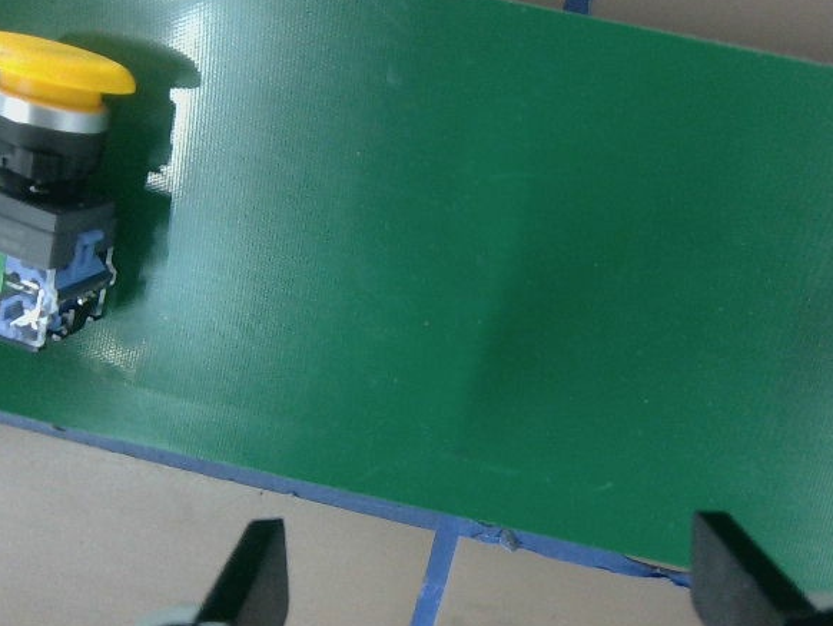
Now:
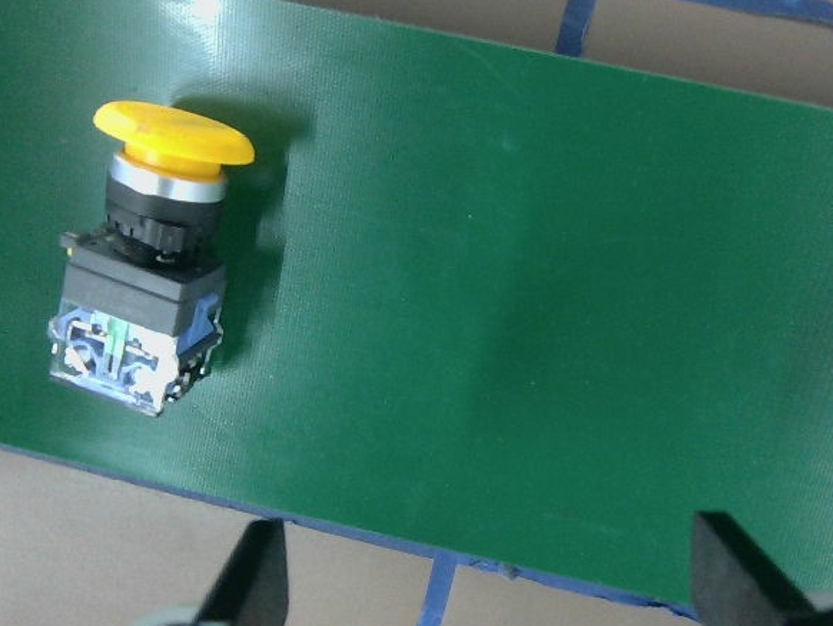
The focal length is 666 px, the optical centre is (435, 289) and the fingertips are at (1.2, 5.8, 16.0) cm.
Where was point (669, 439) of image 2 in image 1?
[673, 420]
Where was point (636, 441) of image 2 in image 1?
[642, 420]
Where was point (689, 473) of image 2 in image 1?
[692, 459]
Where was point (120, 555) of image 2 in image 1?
[120, 529]
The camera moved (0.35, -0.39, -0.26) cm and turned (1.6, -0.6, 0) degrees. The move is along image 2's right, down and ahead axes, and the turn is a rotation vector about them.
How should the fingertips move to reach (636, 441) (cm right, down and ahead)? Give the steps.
In image 1: (642, 420)
Lens distortion: small
Without the rotation = (642, 420) rotated by (-1.6, 0.6, 0) degrees = (651, 440)
Disparity in x = 651 - 636 = 15 px
Pixels from centre = 651 - 435 = 216 px
Depth = (focal length × move right - pixels from centre × move ahead) / disparity = (666 × 0.35 - 216 × (-0.26)) / 15 = (233.1 - (-56.16)) / 15 = 289.26 / 15 = 19.3 cm
Right of the camera = (x - centre x) × depth / focal length = (636 - 435) × 19.3 / 666 = 5.8 cm
Down from the camera = (y - centre y) × depth / focal length = (441 - 289) × 19.3 / 666 = 4.4 cm
From the fingertips = (right, down, depth) - fingertips = (5.8, 4.4, 19.3) - (1.2, 5.8, 16.0) = (4.6, -1.4, 3.3) cm
Between the fingers? no
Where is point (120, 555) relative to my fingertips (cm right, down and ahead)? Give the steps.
In image 1: (120, 529)
Lens distortion: small
Without the rotation = (120, 529) rotated by (-1.6, 0.6, 0) degrees = (125, 549)
Disparity in y = 549 - 555 = -6 px, too small to triangulate
Depth ≈ 30.5 cm
Right of the camera = (x - centre x) × depth / focal length = (120 - 435) × 30.5 / 666 = -14.4 cm
Down from the camera = (y - centre y) × depth / focal length = (555 - 289) × 30.5 / 666 = 12.2 cm
From the fingertips = (right, down, depth) - fingertips = (-14.4, 12.2, 30.5) - (1.2, 5.8, 16.0) = (-15.6, 6.4, 14.5) cm
Between the fingers? no
